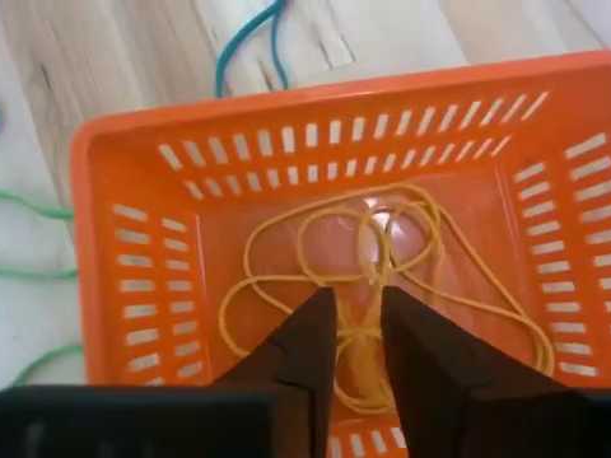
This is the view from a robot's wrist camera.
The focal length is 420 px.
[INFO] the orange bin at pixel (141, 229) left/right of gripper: Left.
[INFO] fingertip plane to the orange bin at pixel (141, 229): 0.8 inches.
